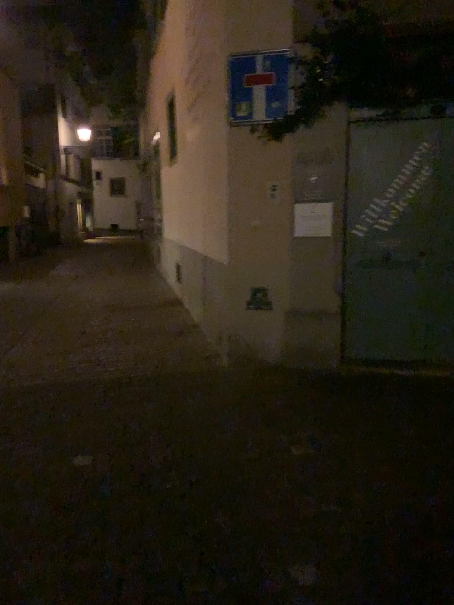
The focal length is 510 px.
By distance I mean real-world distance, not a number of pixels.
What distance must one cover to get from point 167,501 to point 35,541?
62 centimetres

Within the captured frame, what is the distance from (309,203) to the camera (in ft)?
13.6

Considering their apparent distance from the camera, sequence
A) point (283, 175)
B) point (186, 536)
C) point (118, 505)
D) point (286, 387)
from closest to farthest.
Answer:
point (186, 536)
point (118, 505)
point (286, 387)
point (283, 175)

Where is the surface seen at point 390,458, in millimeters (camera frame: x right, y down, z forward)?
(916, 908, 2818)

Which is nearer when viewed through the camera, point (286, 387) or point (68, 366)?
point (286, 387)

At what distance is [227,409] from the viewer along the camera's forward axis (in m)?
3.57

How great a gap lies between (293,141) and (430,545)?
311 cm

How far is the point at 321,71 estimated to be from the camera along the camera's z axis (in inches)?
153

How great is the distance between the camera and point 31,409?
3658 mm

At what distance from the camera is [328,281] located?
4.22m

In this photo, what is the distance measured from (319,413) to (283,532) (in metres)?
1.28

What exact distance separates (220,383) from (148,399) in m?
0.61

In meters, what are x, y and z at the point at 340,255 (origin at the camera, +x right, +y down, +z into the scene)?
(0.95, -0.34, 4.18)

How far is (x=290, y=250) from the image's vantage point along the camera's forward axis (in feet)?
14.1

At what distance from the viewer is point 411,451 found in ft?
9.49

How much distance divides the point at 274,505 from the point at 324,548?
0.36 meters

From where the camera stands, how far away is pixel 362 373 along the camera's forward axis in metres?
4.13

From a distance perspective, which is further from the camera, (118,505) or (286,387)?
(286,387)

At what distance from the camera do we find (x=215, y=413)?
3.50 metres

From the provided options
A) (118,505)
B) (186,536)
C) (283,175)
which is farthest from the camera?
(283,175)

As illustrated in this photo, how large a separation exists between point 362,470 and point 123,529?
1.27 meters

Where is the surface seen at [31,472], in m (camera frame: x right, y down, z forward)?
(-1.07, 0.97, 2.77)
